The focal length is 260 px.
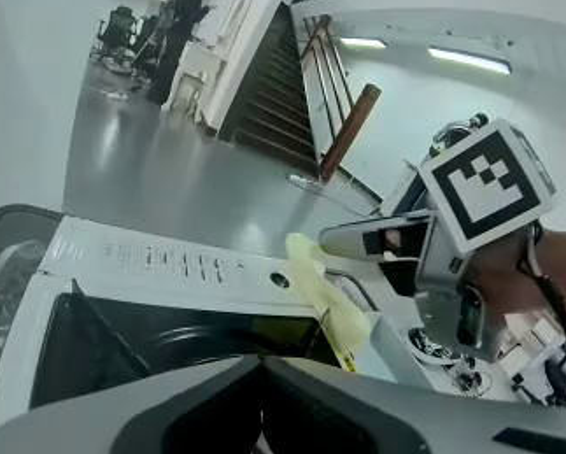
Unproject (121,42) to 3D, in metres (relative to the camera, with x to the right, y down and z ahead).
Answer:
(-2.592, -3.063, 3.346)

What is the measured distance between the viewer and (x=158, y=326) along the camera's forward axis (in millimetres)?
154

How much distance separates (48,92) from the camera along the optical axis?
1.364ft

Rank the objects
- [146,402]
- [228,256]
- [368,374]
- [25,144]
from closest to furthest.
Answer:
[146,402] → [228,256] → [368,374] → [25,144]

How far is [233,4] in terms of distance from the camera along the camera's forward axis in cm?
254.9

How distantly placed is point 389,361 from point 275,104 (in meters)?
3.38

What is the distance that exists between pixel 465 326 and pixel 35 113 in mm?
778

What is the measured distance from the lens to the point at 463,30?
2.38 metres

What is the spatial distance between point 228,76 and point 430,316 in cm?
266.2

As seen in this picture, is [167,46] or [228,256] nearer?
[228,256]

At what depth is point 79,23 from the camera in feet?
1.33

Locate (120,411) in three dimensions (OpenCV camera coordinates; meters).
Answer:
(-0.044, 0.052, 0.057)

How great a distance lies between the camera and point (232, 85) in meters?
2.25

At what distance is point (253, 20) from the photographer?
209.0 centimetres

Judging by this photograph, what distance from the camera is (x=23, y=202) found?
1.565 feet

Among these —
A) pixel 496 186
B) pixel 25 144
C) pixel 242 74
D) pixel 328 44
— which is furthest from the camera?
pixel 328 44

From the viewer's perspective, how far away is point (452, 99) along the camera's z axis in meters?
3.04

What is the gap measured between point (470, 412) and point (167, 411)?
0.277 feet

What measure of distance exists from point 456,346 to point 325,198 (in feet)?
8.52

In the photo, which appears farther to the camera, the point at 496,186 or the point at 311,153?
the point at 311,153

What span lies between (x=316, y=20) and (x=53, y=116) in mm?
5093

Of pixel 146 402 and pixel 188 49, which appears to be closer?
pixel 146 402

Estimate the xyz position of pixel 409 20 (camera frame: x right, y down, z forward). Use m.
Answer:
(1.730, -2.718, 2.834)
